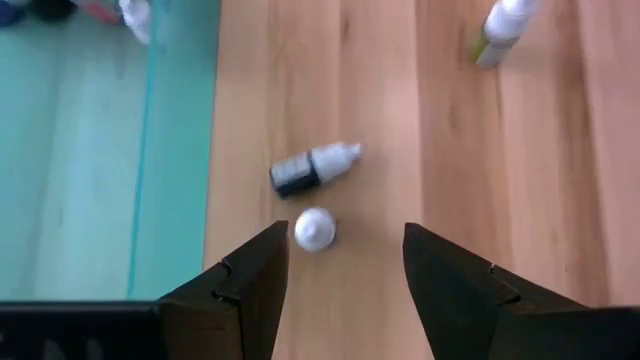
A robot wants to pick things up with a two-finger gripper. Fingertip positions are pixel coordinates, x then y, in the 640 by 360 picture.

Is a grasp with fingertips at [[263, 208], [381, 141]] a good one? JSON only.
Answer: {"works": true}

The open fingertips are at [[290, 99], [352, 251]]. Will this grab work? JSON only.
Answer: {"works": false, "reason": "blocked"}

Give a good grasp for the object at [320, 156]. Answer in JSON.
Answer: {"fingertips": [[243, 202], [398, 141]]}

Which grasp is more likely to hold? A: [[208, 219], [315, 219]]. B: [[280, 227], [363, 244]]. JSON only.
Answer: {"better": "B", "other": "finger_hits_object"}

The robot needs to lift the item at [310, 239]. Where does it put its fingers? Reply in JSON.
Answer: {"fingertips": [[322, 193], [322, 269]]}

